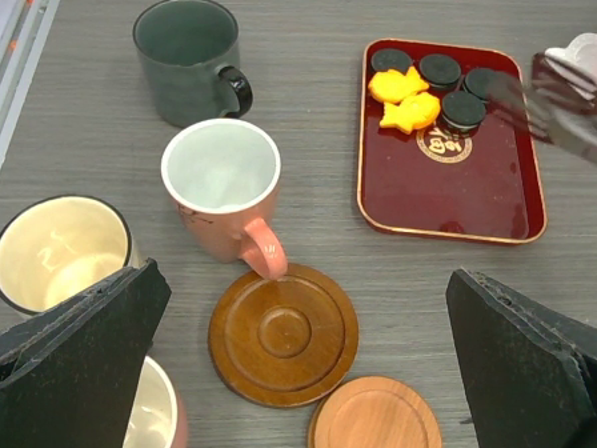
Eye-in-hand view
<question>Calling sorted(objects, key=lambda o: o.y) on pixel coordinates with y pointing down, which is last, the cream mug at x=64, y=243 or the pink mug at x=221, y=163?</question>
<answer>the cream mug</answer>
<question>If a bug swapped left and right in a detector, which object would it wrongly call the left one, the pink mug at x=221, y=163 or the cream mug at x=64, y=243?</question>
<answer>the pink mug</answer>
<question>With x set to the dark green mug at x=185, y=36's center column, would img[:, x:] contain the cream mug at x=64, y=243's center?</question>
<answer>no</answer>
<question>A scanner reads this picture one horizontal line at a time, beginning with the bottom line. Which of the pink mug at x=221, y=163 or the dark green mug at x=185, y=36 does it reach first?</question>
<answer>the pink mug</answer>
